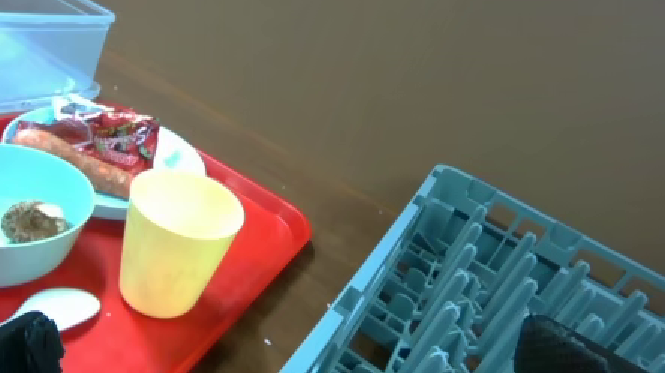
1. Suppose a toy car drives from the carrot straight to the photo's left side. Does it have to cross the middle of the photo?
No
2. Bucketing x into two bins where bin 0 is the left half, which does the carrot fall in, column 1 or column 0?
Column 0
